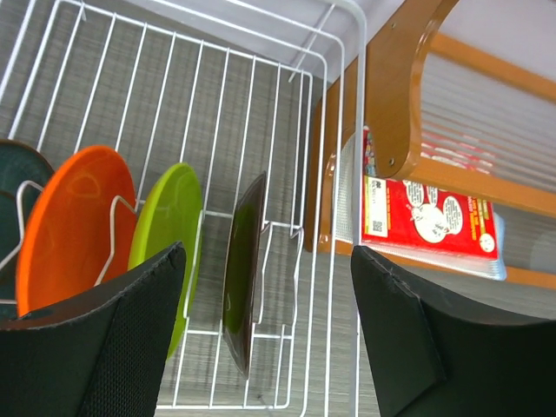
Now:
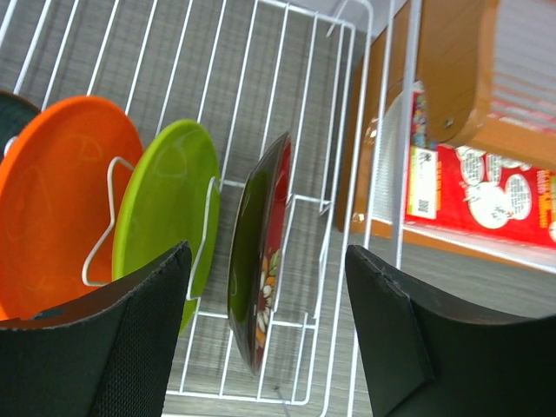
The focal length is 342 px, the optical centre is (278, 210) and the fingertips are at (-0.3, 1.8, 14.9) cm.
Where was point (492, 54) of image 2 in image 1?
[419, 107]
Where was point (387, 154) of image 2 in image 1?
[344, 183]
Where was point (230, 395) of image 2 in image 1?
[219, 405]
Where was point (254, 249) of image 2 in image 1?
[247, 268]
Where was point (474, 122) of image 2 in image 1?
[411, 161]
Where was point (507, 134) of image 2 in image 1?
[438, 170]
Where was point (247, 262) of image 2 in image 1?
[241, 279]
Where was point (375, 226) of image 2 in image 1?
[339, 245]
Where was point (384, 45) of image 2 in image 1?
[338, 93]
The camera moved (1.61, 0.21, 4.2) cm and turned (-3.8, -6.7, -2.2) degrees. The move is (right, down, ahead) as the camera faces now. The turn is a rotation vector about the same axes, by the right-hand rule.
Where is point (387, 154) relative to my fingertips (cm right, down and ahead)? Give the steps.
Same point in image 1: (344, 183)
Lens distortion: small
With the camera's turn undone = (344, 183) rotated by (3.8, 6.7, 2.2) degrees = (389, 162)
Disparity in y = 162 − 154 = 8 px, too small to triangulate
Estimated depth ≈ 32.6 cm
Right of the camera = (x − centre x) × depth / focal length = (387 − 278) × 32.6 / 342 = 10.4 cm
Down from the camera = (y − centre y) × depth / focal length = (154 − 210) × 32.6 / 342 = -5.3 cm
From the fingertips = (right, down, depth) − fingertips = (10.4, -5.3, 32.6) − (-0.3, 1.8, 14.9) = (10.7, -7.1, 17.7) cm
Would closing now pinch that exact spot? no
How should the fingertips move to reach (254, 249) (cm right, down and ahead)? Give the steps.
Same point in image 1: (247, 268)
Lens distortion: small
With the camera's turn undone = (247, 268) rotated by (3.8, 6.7, 2.2) degrees = (285, 244)
Disparity in x = 285 − 254 = 31 px
Pixels from centre = 285 − 278 = 7 px
Depth = (focal length × move right − pixels from centre × move ahead) / disparity = (342 × 1.61 − 7 × 4.2) / 31 = (550.62 − 29.4) / 31 = 521.22 / 31 = 16.8 cm
Right of the camera = (x − centre x) × depth / focal length = (254 − 278) × 16.8 / 342 = -1.2 cm
Down from the camera = (y − centre y) × depth / focal length = (249 − 210) × 16.8 / 342 = 1.9 cm
From the fingertips = (right, down, depth) − fingertips = (-1.2, 1.9, 16.8) − (-0.3, 1.8, 14.9) = (-0.9, 0.1, 1.9) cm
Would closing now pinch that exact spot? maybe
